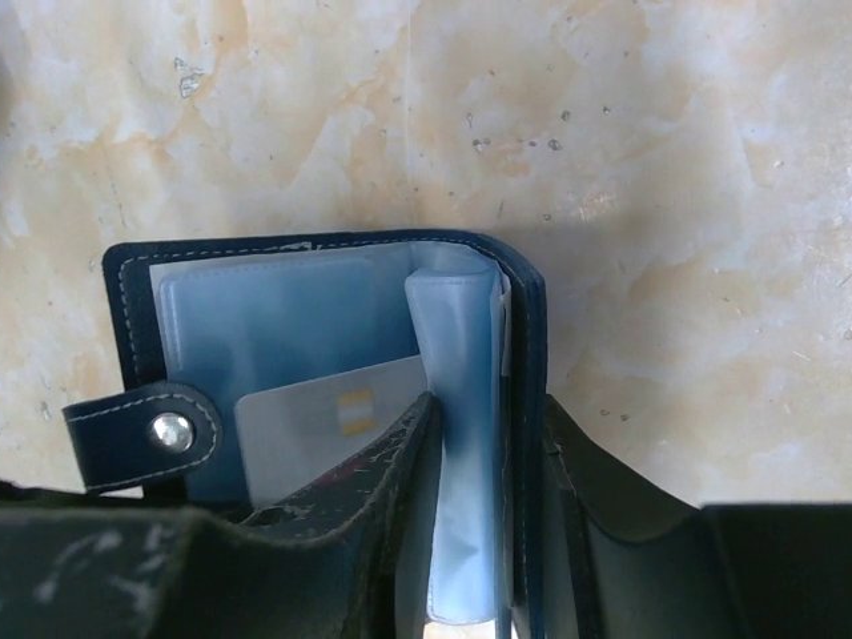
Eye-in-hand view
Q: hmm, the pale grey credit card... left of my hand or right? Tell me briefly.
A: My answer: left.
